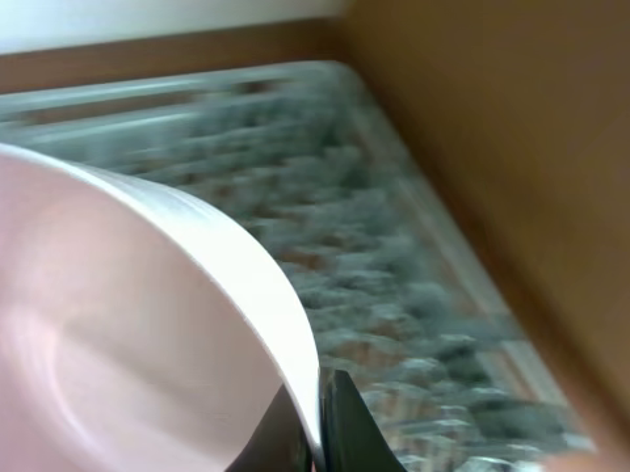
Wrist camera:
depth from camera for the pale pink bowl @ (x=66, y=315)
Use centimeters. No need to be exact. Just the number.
13
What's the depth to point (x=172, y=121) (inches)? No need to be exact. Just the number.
16
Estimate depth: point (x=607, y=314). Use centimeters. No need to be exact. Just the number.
52
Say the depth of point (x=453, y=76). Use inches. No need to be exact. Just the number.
22
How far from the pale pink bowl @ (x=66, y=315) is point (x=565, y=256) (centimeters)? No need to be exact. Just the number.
56
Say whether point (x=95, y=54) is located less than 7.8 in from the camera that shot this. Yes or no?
No
